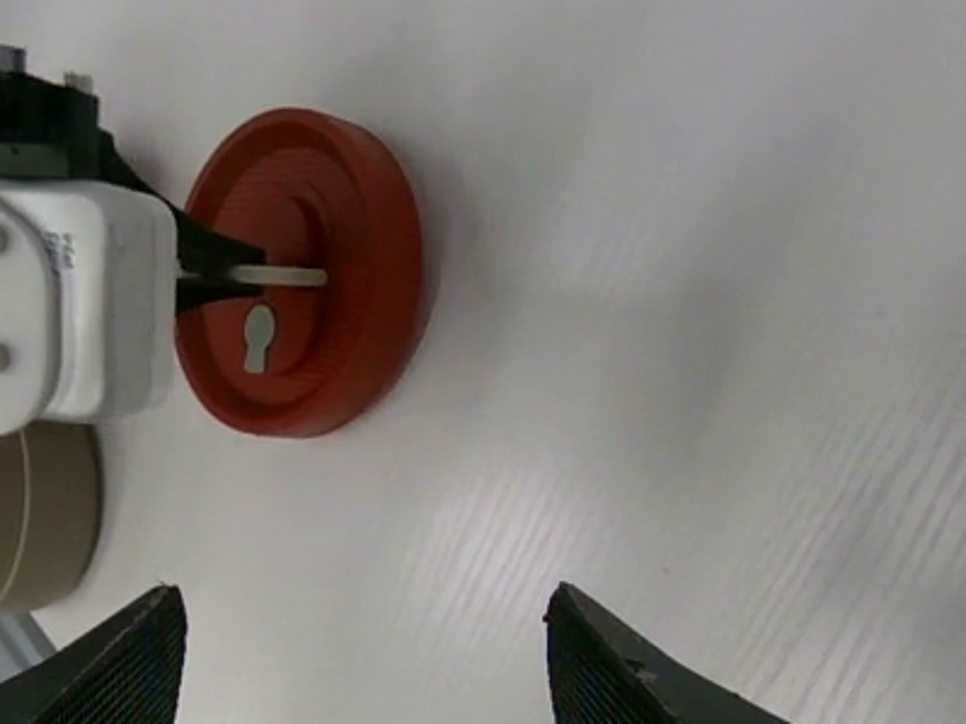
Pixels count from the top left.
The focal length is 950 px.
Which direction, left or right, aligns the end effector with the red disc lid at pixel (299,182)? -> left
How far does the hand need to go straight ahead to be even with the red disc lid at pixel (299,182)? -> 0.213 m
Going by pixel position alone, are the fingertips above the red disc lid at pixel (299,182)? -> no
